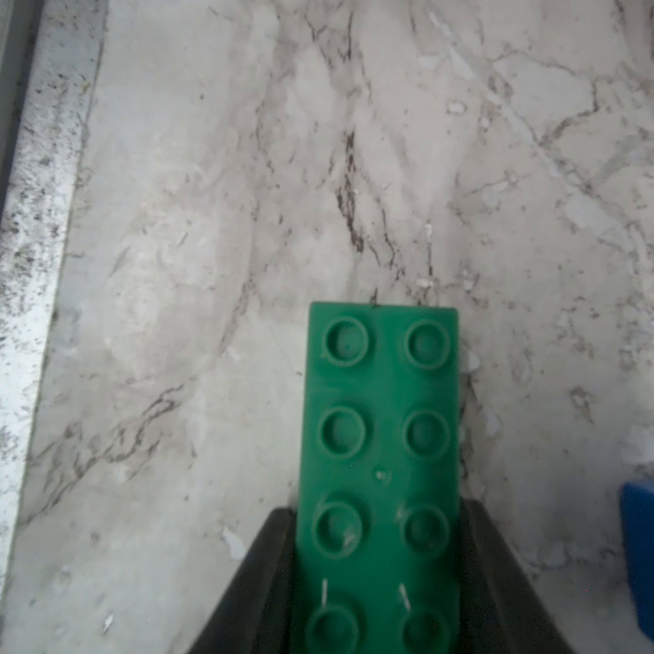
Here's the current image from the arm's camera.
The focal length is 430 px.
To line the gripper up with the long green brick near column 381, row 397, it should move 0.1 inches to the right and 1.2 inches up.
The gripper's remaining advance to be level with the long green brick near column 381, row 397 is 0.2 inches.
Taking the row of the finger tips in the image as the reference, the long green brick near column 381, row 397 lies above it.
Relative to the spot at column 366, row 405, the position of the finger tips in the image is lower.
